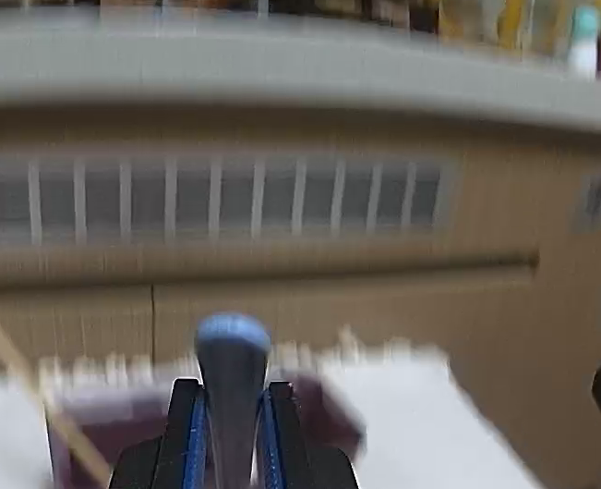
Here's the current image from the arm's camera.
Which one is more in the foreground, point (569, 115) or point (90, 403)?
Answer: Point (90, 403).
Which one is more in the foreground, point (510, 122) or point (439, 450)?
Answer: Point (439, 450).
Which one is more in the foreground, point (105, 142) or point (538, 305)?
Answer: Point (105, 142).
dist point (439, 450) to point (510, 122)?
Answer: 0.332 meters.
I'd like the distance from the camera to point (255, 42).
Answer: 0.417 meters.
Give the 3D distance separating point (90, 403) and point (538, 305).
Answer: 0.555 meters.
